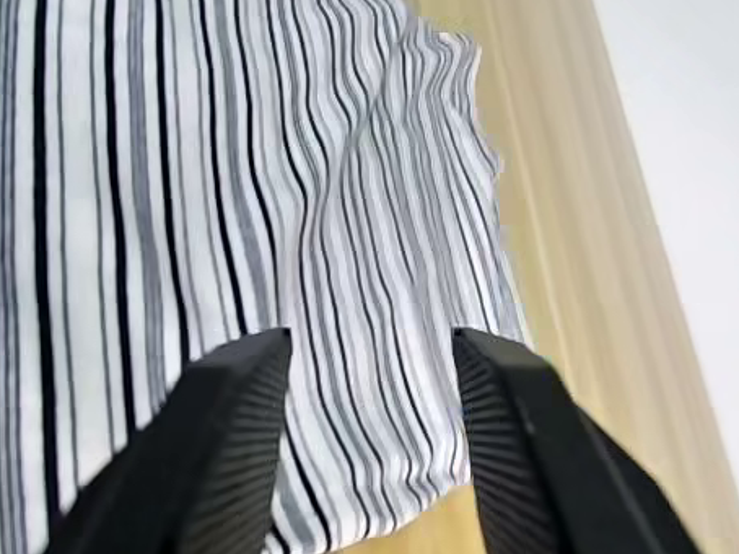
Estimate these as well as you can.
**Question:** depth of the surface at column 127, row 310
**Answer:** approximately 15.3 cm

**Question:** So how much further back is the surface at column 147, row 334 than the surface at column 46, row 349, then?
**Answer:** approximately 2.2 cm

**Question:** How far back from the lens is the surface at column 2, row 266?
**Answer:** approximately 13.2 cm

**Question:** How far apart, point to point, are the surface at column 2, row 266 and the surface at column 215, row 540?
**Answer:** approximately 11.5 cm

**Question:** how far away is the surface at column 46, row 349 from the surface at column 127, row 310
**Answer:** approximately 2.6 cm

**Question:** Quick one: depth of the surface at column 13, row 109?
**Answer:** approximately 14.8 cm

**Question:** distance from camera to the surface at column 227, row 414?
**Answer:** approximately 6.5 cm

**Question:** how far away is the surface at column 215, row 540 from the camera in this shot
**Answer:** approximately 6.1 cm

